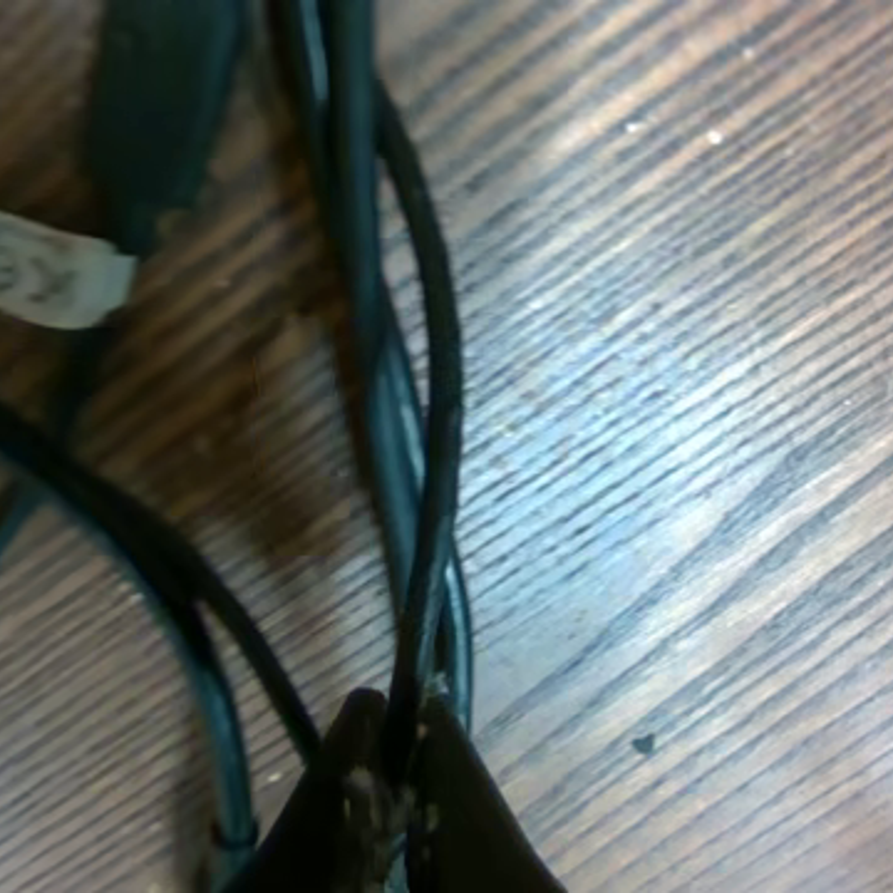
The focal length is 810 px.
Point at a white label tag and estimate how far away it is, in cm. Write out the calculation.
Pixel: (48, 274)
Opposite edges: (7, 310), (32, 222)
Span in pixels = sqrt((32 - 7)**2 + (310 - 222)**2) = 91 px
True span ~ 1.0 cm
Depth = focal length * true span / span in pixels = 810 * 1.0 / 91 = 8.9 cm
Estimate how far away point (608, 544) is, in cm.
11.8
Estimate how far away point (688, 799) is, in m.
0.15
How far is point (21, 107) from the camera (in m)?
0.08
